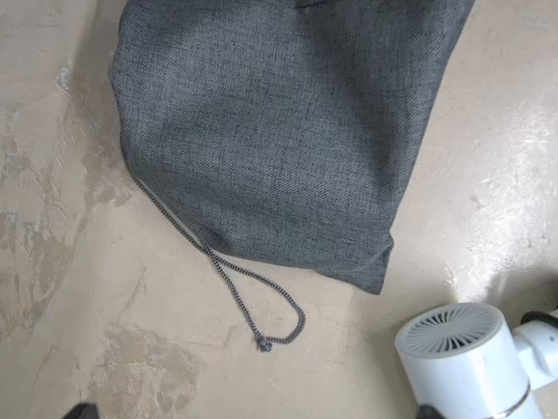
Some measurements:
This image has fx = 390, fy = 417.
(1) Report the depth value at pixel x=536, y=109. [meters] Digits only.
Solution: 0.289
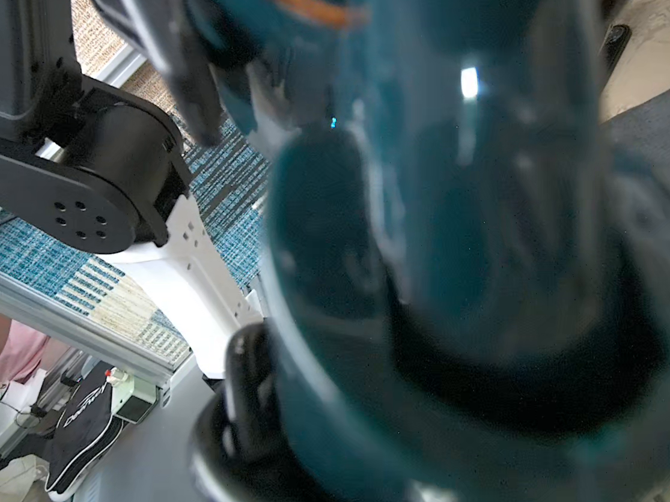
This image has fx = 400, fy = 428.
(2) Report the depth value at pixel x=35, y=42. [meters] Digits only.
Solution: 0.207
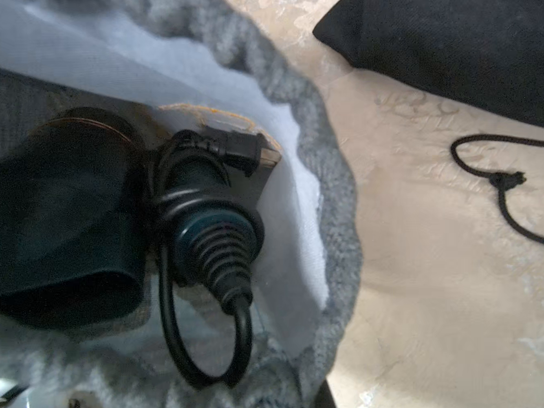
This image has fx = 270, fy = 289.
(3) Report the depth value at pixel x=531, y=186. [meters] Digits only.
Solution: 0.150
